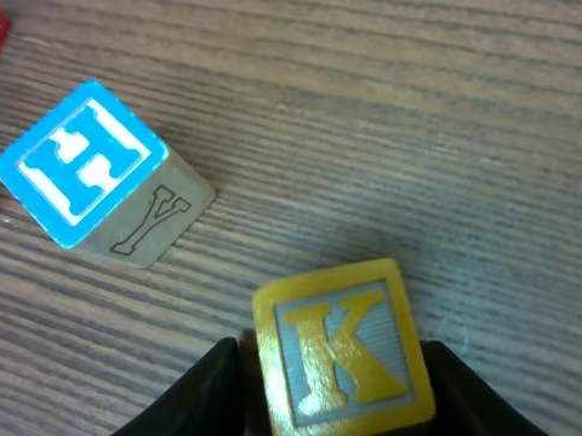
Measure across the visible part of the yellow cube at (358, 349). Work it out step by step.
Physical span ≈ 3.0 cm
Opposite edges: (262, 368), (418, 338)
Span in the image = √((418 − 262)² + (368 − 338)²) = 159 px
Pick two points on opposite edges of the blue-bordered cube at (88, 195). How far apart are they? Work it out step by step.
Physical span ≈ 3.0 cm
Opposite edges: (50, 235), (152, 132)
Span in the image = √((152 − 50)² + (235 − 132)²) = 145 px
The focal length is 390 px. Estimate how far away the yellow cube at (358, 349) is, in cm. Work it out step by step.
Distance = focal length × physical span ÷ span in the image = 390 × 3.0 ÷ 159 = 7.4 cm
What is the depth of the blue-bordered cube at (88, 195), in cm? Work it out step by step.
Distance = focal length × physical span ÷ span in the image = 390 × 3.0 ÷ 145 = 8.1 cm
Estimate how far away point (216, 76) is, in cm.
12.7
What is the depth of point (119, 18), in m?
0.135
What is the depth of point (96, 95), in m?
0.091
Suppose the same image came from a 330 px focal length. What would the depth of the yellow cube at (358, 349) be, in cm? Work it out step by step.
Distance = focal length × physical span ÷ span in the image = 330 × 3.0 ÷ 159 = 6.2 cm
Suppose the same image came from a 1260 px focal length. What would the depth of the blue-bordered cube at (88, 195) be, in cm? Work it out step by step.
Distance = focal length × physical span ÷ span in the image = 1260 × 3.0 ÷ 145 = 26.1 cm
